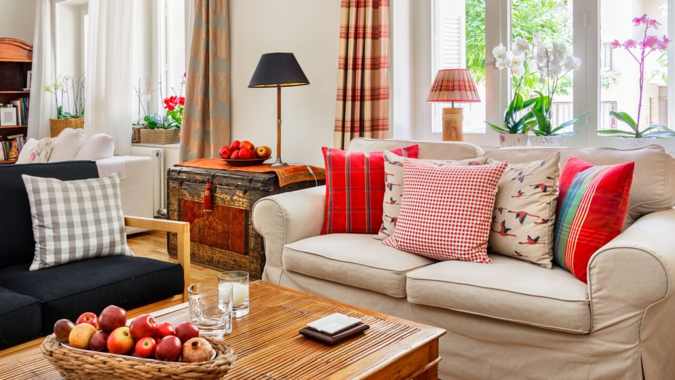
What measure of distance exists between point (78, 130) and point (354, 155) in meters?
2.91

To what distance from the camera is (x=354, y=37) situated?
12.2 feet

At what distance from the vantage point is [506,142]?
3129 millimetres

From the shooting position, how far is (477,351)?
2104 mm

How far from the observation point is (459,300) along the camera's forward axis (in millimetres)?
2072

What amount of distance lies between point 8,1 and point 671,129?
6.92 m

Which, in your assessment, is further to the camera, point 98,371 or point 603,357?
point 603,357

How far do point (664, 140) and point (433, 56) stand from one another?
1.50 m

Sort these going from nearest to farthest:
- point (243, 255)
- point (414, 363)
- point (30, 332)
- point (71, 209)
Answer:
point (414, 363) → point (30, 332) → point (71, 209) → point (243, 255)

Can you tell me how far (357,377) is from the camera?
1392mm

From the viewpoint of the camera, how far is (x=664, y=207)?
229 cm

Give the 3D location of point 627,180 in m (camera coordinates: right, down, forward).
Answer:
(1.02, -0.03, 2.01)

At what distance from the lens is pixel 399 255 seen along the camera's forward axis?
243 cm

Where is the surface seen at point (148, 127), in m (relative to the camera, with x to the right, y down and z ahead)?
(-1.82, -0.60, 5.52)

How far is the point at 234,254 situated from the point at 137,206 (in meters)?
1.67

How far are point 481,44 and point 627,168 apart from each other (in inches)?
69.6

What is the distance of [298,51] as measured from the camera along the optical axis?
423cm

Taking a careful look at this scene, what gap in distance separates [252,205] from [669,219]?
2221 mm

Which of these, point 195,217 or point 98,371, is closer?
point 98,371

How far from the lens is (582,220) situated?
2.08 meters

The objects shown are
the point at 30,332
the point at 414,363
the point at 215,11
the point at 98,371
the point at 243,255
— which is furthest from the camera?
the point at 215,11

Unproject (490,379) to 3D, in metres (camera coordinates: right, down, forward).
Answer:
(0.56, 0.69, 2.09)

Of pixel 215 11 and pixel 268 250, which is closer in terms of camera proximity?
pixel 268 250
